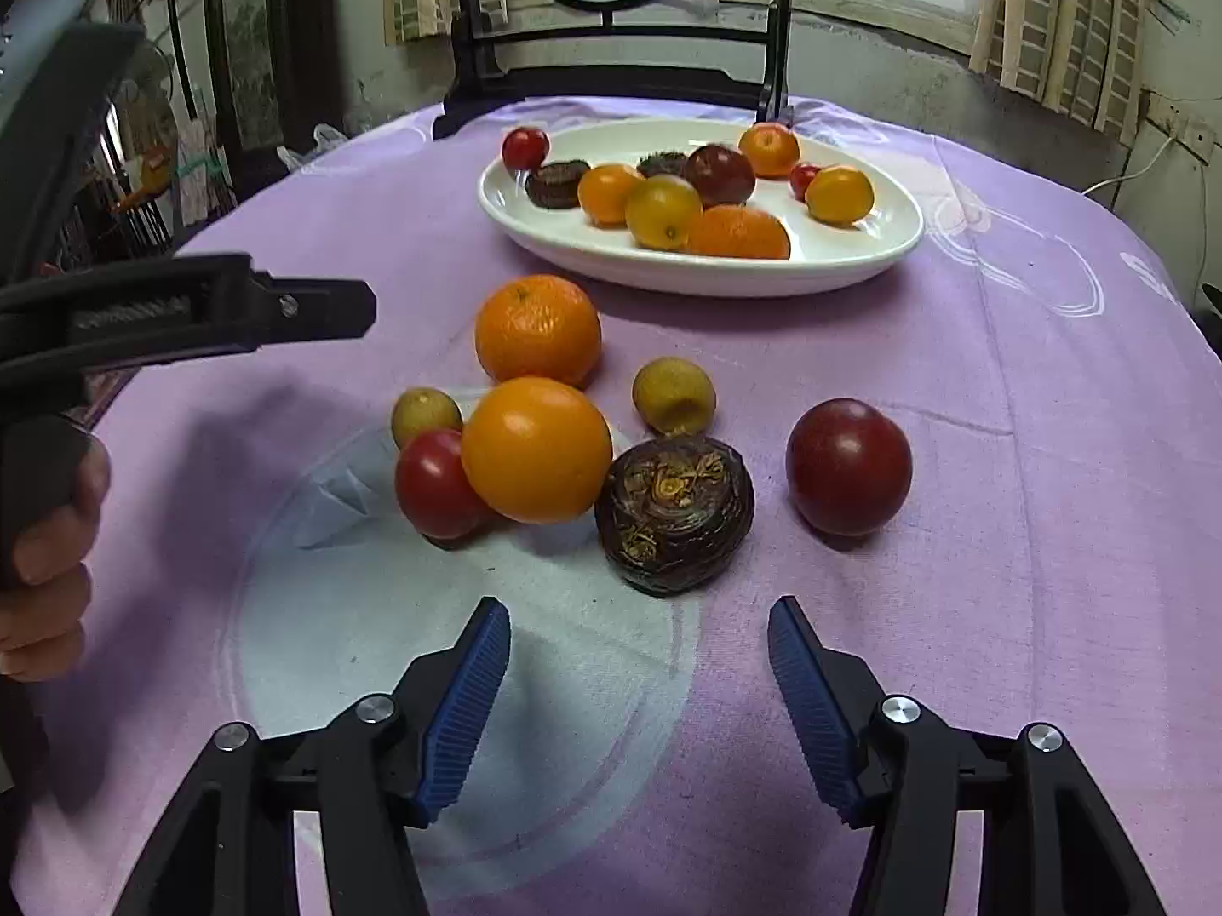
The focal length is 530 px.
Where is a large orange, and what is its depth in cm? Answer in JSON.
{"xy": [536, 444], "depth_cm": 12.0}
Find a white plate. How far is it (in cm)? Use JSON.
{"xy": [569, 245], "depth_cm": 19.5}
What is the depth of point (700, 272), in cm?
18.9
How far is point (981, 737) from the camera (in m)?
0.07
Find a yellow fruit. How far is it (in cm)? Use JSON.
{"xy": [673, 395], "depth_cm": 16.4}
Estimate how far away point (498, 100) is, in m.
0.50
